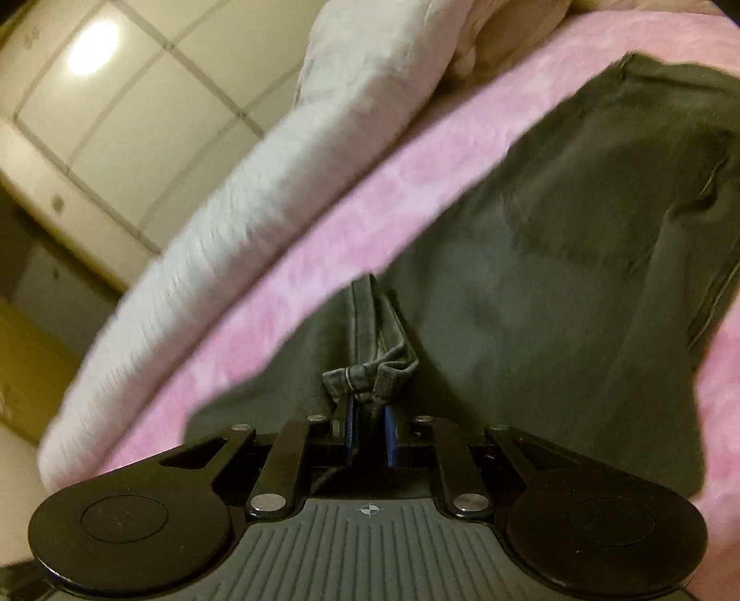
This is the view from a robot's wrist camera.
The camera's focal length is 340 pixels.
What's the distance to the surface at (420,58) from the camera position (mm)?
377 mm
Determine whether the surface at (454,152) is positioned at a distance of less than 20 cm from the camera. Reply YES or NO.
NO
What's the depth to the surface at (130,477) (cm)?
5.7 cm
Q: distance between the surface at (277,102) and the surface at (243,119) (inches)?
6.8 in
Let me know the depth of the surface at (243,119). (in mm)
1323 mm
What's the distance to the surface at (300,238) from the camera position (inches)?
19.4 in
